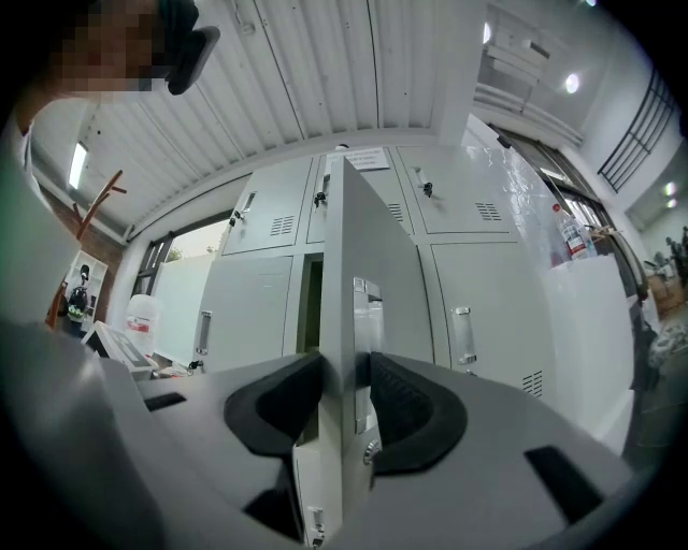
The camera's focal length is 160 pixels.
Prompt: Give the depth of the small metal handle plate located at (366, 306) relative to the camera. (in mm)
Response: 124 mm

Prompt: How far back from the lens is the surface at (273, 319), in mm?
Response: 326 mm

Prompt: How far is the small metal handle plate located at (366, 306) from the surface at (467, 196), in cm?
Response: 49.0 cm

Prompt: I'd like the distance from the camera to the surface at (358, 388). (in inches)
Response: 4.0 in

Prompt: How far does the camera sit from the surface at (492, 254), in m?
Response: 0.304 m

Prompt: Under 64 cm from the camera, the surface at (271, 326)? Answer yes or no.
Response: Yes

